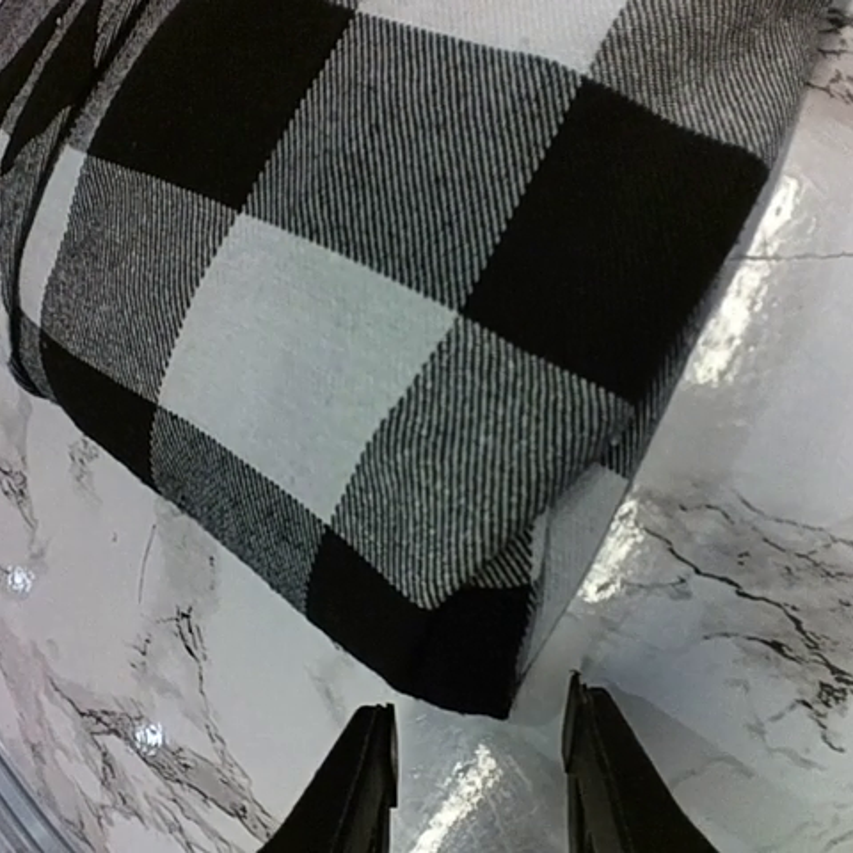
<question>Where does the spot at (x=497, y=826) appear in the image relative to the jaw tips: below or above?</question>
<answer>Below.</answer>
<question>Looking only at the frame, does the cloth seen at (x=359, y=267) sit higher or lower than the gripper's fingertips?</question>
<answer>Higher.</answer>
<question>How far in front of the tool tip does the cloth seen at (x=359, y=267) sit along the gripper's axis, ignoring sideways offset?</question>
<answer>31 millimetres.</answer>
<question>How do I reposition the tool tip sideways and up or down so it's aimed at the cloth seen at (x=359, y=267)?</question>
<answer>Left 16 millimetres, then up 69 millimetres.</answer>
